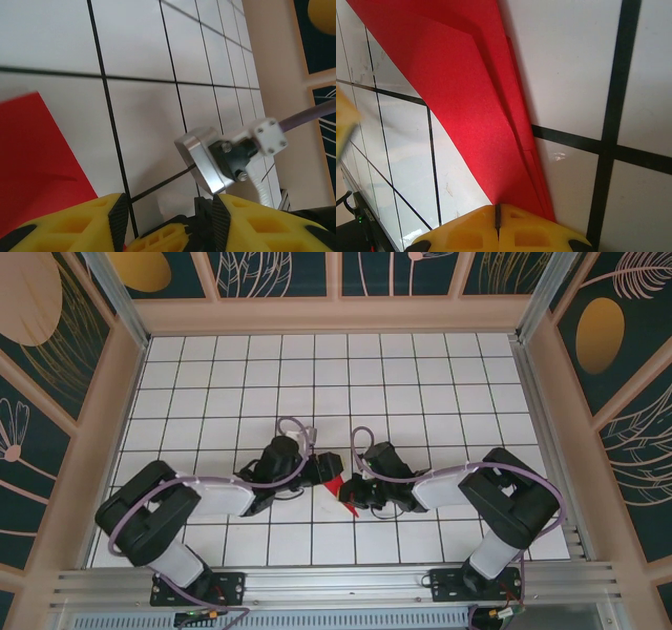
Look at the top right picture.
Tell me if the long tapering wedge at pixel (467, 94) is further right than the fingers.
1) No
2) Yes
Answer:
1)
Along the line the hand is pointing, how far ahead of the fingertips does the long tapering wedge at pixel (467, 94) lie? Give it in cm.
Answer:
1.5 cm.
